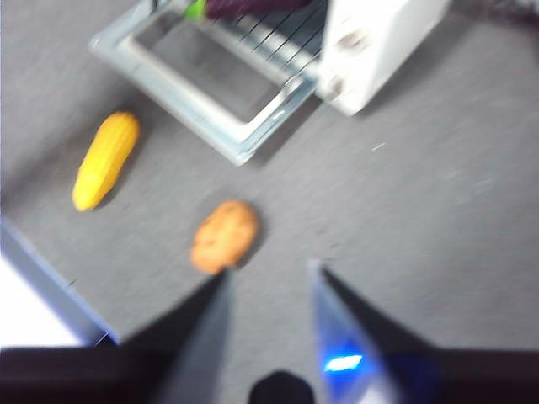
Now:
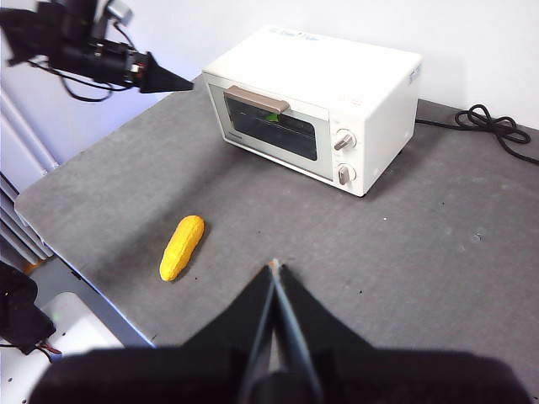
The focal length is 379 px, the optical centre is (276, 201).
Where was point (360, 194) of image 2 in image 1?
[354, 111]
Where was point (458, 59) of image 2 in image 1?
out of view
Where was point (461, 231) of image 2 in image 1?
[467, 174]
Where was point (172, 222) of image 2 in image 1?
[92, 117]
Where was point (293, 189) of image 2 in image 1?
[263, 86]
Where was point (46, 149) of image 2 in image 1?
out of view
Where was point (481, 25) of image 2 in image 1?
out of view
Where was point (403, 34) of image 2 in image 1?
out of view
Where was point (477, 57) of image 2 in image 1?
out of view
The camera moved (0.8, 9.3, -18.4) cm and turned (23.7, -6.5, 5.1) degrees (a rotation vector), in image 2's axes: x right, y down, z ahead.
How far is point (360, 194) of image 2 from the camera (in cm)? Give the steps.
Same point in image 1: (354, 111)
Lens distortion: small
Without the rotation = (354, 111) rotated by (-23.7, 6.5, -5.1) degrees = (398, 261)
Disparity in y = 261 - 194 = 67 px
Pixels from centre = 261 - 201 = 60 px
Depth = (focal length × move down - pixels from centre × move ahead) / disparity = (379 × 9.3 - 60 × (-18.4)) / 67 = (3524.7 - (-1104)) / 67 = 4628.7 / 67 = 69.1 cm
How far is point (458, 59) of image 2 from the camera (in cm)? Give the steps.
Same point in image 1: out of view, so can't triangulate
Depth ≈ 78.6 cm
